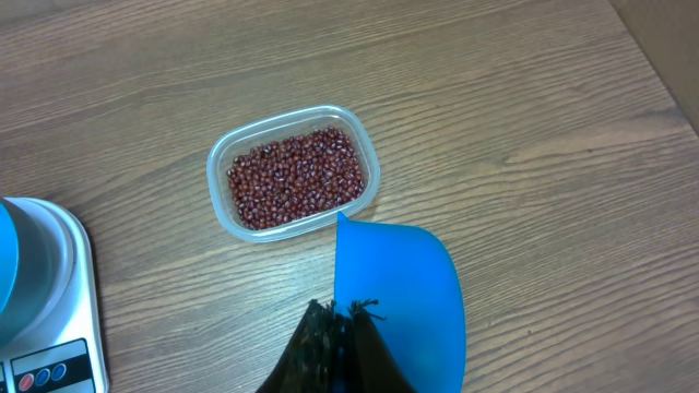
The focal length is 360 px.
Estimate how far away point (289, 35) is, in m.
0.470
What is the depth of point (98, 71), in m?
0.443
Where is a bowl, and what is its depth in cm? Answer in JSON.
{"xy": [295, 123], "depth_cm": 36.6}
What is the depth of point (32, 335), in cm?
33.7
